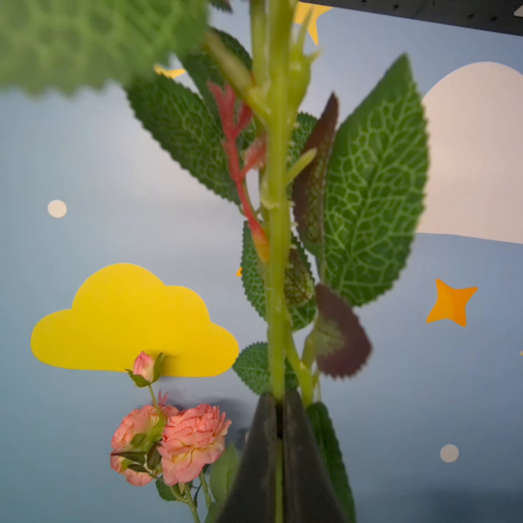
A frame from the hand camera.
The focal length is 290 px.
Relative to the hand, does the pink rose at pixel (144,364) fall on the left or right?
Left.
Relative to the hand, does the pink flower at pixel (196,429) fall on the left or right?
Left.
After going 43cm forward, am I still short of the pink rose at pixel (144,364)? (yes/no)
No.
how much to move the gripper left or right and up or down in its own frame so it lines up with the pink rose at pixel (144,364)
Left by 14.9cm, down by 16.4cm.
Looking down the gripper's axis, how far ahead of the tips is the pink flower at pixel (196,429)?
~12.3cm.
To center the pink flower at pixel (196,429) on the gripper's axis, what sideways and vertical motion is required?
Left by 8.2cm, down by 19.2cm.
